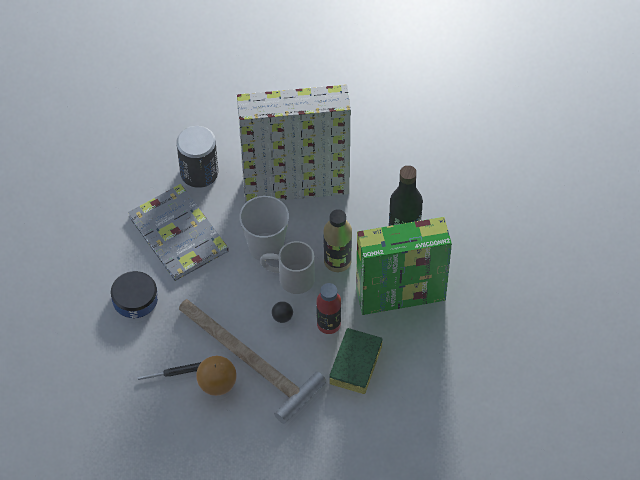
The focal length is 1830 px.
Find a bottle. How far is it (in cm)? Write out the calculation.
Location: (337, 242)
Edges: (324, 240), (351, 240)
Span in pixels = 351 - 324 = 27 px
Physical span ~ 4.9 cm
Depth = focal length * physical span / span in pixels = 1830 * 4.9 / 27 = 332.1 cm
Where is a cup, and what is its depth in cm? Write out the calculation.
Location: (264, 225)
Edges: (258, 197), (275, 253)
Span in pixels = sqrt((275 - 258)**2 + (253 - 197)**2) = 59 px
Physical span ~ 10.9 cm
Depth = focal length * physical span / span in pixels = 1830 * 10.9 / 59 = 338.1 cm
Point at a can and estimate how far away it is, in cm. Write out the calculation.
Location: (134, 294)
Edges: (111, 294), (157, 294)
Span in pixels = 157 - 111 = 46 px
Physical span ~ 8.4 cm
Depth = focal length * physical span / span in pixels = 1830 * 8.4 / 46 = 334.2 cm
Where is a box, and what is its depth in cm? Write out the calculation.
Location: (295, 142)
Edges: (241, 149), (349, 139)
Span in pixels = sqrt((349 - 241)**2 + (149 - 139)**2) = 108 px
Physical span ~ 19.9 cm
Depth = focal length * physical span / span in pixels = 1830 * 19.9 / 108 = 337.2 cm
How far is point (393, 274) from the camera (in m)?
3.258
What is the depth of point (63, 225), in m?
3.469
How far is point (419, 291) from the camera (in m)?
3.329
